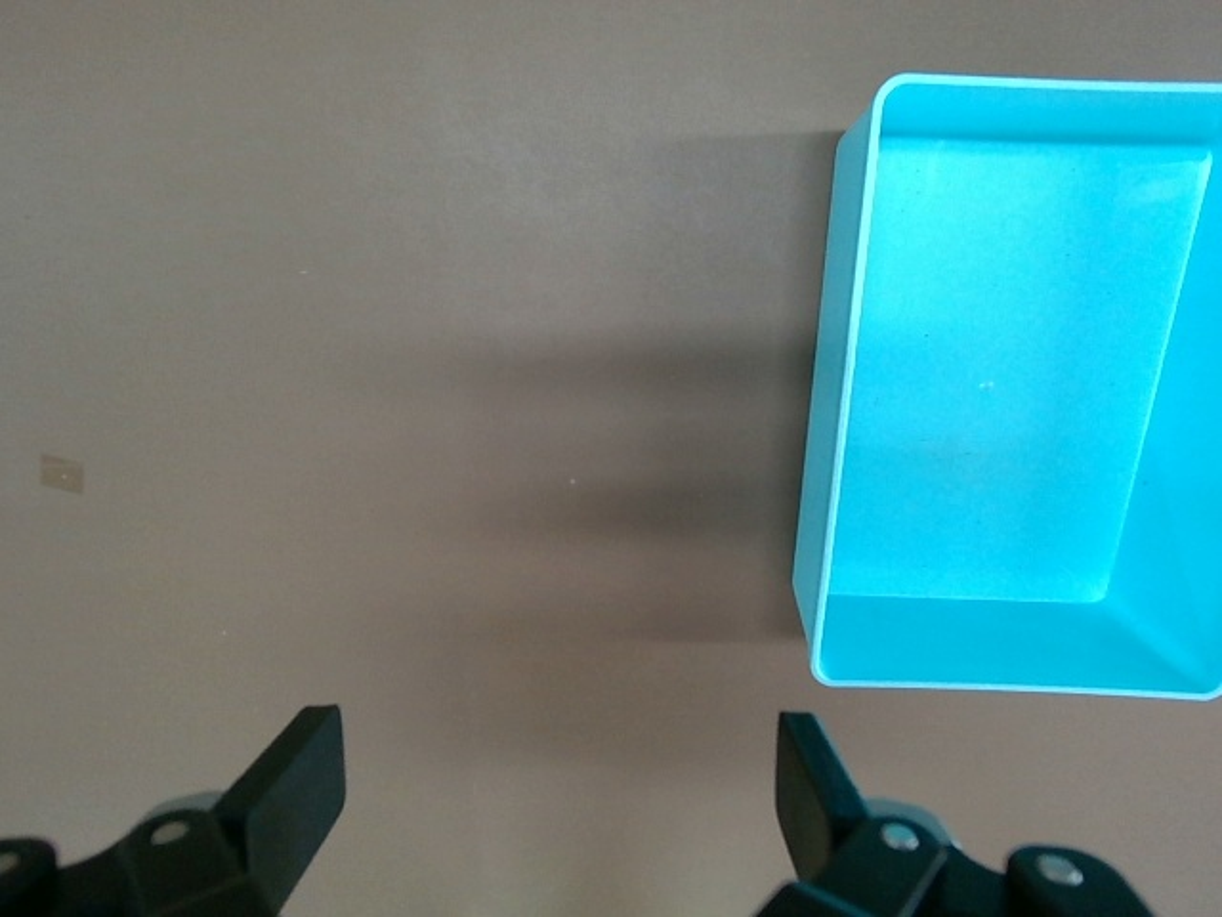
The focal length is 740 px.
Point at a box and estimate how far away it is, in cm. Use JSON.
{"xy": [1012, 381], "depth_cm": 47.4}
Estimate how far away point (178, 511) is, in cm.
51.0
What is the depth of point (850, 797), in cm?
11.6
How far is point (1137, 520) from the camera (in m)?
0.486
